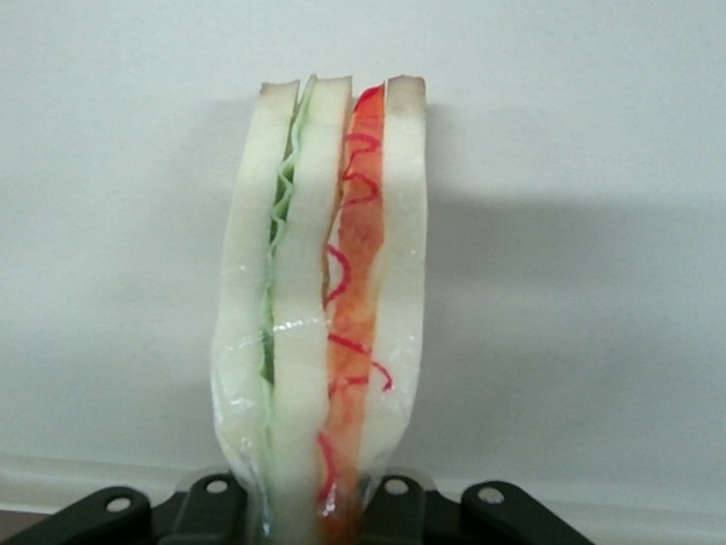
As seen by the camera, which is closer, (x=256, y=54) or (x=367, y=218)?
(x=367, y=218)

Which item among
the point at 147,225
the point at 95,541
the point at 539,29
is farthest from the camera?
the point at 147,225

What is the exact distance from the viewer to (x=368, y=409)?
11.1 cm

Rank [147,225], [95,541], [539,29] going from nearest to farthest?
[95,541] → [539,29] → [147,225]

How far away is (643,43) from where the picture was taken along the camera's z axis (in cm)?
17.7

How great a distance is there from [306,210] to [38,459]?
18.8 cm

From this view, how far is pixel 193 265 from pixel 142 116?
55 mm

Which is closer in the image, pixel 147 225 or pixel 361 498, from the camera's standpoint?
pixel 361 498

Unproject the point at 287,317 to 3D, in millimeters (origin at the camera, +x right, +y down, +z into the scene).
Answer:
(-16, 9, 114)

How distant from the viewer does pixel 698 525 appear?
0.229 meters

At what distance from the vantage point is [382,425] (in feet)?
0.367

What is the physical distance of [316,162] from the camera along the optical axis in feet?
0.406

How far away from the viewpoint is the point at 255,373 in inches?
4.44

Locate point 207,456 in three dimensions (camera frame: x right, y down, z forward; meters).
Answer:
(-0.064, 0.076, 0.225)

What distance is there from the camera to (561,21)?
175 mm

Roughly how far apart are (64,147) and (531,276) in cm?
17.2

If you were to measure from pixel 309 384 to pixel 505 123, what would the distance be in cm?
11.9

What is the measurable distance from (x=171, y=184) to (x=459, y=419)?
0.460 feet

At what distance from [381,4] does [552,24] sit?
55mm

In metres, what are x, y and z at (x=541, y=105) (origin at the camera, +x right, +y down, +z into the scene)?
(0.059, -0.056, 0.183)

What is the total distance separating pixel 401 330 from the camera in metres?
0.115

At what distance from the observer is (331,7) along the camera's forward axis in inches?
6.91
